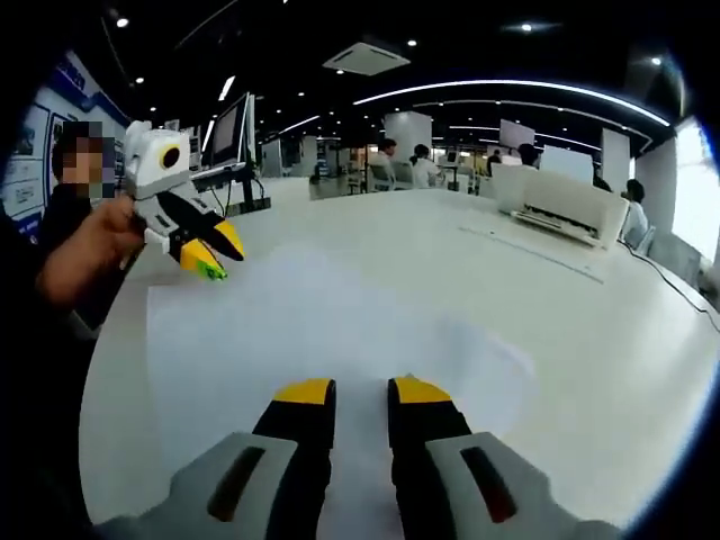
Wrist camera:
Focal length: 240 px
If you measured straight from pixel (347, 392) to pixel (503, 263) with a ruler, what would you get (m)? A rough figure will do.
0.26 m
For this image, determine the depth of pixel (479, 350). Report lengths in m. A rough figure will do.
0.14 m
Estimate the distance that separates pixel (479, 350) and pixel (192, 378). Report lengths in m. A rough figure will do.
0.19 m
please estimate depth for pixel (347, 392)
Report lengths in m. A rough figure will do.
0.12 m
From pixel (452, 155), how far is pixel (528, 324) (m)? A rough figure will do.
3.49 m
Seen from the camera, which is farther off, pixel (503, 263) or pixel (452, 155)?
Pixel (452, 155)
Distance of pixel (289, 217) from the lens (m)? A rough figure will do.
0.50 m
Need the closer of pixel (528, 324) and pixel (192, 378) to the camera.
Pixel (192, 378)
